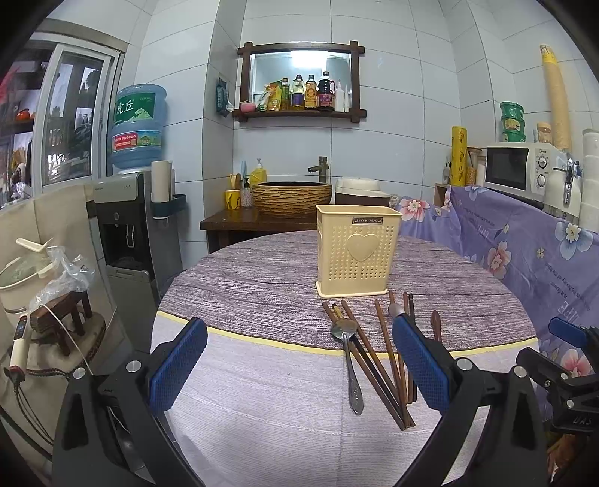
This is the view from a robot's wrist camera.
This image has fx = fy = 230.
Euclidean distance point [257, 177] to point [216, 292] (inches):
39.0
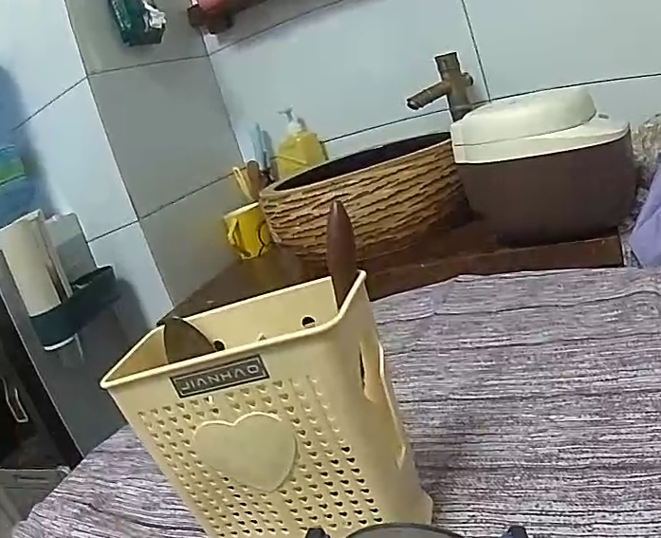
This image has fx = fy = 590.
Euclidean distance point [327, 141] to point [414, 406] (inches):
36.9
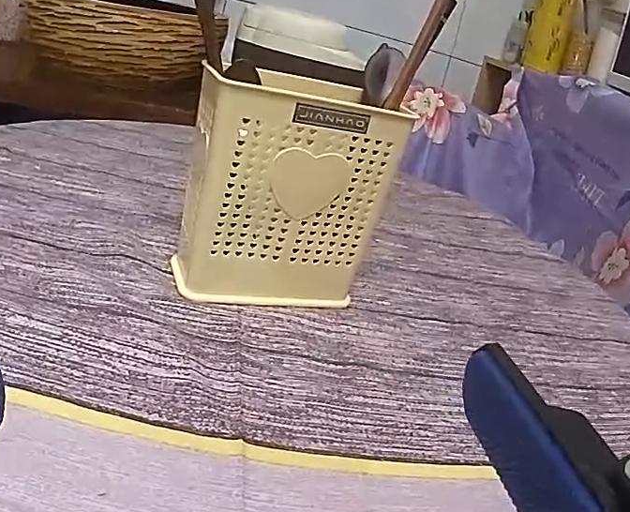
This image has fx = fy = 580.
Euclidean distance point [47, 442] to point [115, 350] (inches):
3.2
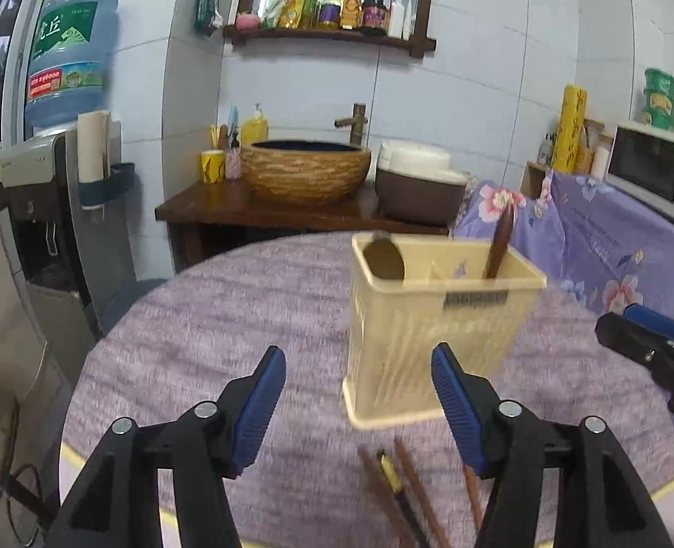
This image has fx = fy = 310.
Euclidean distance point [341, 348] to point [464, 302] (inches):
7.3
